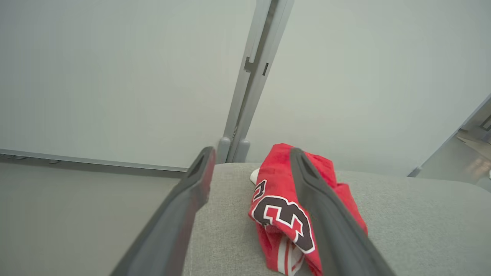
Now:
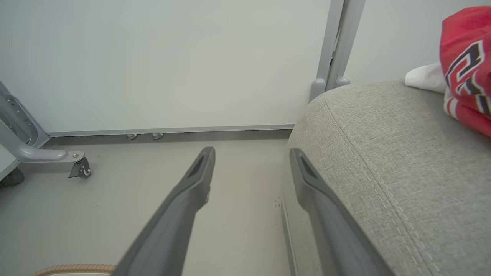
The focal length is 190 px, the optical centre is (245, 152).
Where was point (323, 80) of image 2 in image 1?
[228, 139]
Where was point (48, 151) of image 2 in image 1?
out of view
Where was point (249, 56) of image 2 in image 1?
[164, 107]
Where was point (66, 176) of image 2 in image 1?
out of view
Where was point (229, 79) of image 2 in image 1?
[143, 122]
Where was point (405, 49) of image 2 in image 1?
[291, 127]
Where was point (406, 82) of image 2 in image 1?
[250, 178]
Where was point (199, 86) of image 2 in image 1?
[110, 122]
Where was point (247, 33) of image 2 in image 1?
[163, 90]
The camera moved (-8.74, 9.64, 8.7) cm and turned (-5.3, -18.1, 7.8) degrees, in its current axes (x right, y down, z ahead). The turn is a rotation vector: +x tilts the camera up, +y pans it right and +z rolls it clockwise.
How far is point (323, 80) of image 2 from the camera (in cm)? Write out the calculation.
Same point in image 1: (228, 139)
Lens distortion: small
Corrected for the turn = (228, 139) rotated by (5.3, 18.1, -7.8) degrees = (286, 119)
Disparity in y = 119 - 80 = 39 px
Pixels from centre = 119 - 152 = -33 px
Depth = (focal length * move down - pixels from centre * move ahead) / disparity = (190 * 9.64 - (-33) * 8.7) / 39 = (1831.6 - (-287.1)) / 39 = 2118.7 / 39 = 54.3 cm
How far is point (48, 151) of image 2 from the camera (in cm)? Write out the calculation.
Same point in image 1: out of view, so can't triangulate
Estimated depth ≈ 59.3 cm
